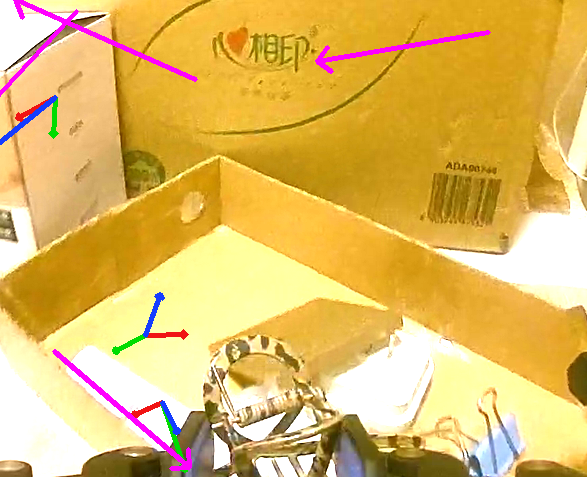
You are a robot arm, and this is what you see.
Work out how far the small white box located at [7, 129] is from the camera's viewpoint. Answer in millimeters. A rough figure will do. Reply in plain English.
The small white box located at [7, 129] sits about 304 mm away.

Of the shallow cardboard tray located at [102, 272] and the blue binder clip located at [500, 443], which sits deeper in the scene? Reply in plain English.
The shallow cardboard tray is further away.

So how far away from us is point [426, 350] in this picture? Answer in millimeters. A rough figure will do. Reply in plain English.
Around 343 mm.

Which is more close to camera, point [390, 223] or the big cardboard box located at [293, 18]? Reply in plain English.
The big cardboard box located at [293, 18] is the nearer one.

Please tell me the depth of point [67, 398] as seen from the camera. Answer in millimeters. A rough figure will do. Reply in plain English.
About 286 mm.

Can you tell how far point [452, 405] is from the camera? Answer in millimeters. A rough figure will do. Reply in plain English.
Depth: 346 mm.

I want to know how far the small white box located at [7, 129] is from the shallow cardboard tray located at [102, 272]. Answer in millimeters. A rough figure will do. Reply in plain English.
About 126 mm, straight-line.

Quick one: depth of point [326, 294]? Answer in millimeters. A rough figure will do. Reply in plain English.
Close to 423 mm.

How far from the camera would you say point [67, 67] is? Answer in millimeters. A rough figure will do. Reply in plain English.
Roughly 352 mm from the viewpoint.

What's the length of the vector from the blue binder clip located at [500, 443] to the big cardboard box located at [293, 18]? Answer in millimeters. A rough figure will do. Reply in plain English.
301 mm

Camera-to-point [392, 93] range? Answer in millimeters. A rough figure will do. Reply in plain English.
Close to 410 mm.

